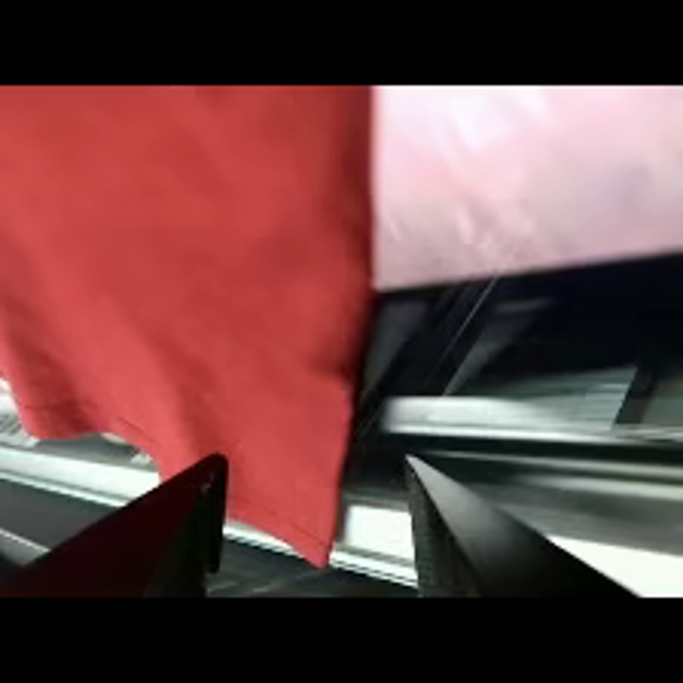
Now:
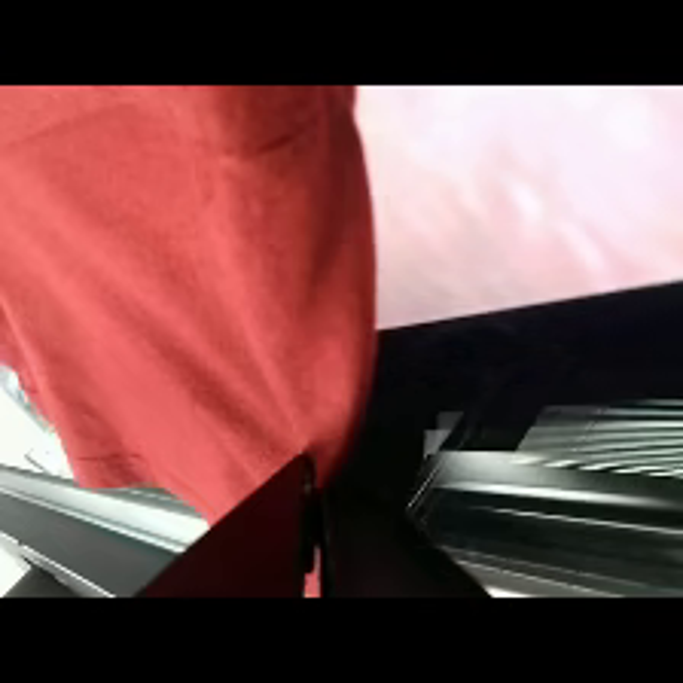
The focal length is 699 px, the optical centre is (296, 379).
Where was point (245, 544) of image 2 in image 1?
on the gripper
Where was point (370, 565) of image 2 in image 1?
on the gripper
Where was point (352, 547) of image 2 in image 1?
on the gripper
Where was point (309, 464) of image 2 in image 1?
on the gripper
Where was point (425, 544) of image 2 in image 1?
on the gripper
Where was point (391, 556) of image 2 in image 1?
on the gripper
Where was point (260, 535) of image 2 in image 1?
on the gripper
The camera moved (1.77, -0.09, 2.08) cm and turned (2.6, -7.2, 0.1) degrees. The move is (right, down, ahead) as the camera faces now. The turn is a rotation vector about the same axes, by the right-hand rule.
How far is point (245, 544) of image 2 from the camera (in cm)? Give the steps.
Same point in image 1: it moves with the camera, so can't triangulate
Estimated depth ≈ 11.5 cm
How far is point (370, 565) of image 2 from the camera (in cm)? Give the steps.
Same point in image 1: it moves with the camera, so can't triangulate
Estimated depth ≈ 10.7 cm
